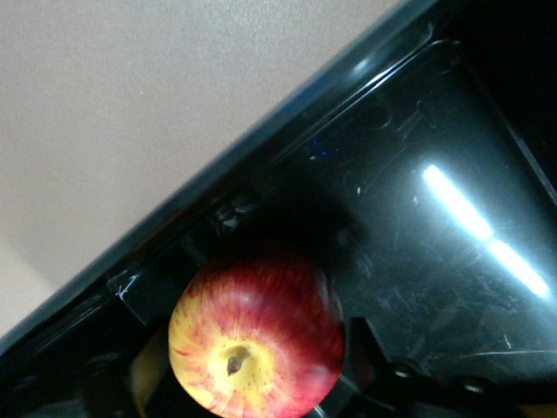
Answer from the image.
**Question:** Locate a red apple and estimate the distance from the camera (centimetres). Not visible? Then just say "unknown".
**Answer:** x=257, y=340, 11.7 cm

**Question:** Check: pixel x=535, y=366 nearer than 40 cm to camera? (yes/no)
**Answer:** Yes.

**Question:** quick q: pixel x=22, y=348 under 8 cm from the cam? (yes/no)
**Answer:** No.

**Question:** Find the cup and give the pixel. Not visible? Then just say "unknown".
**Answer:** unknown

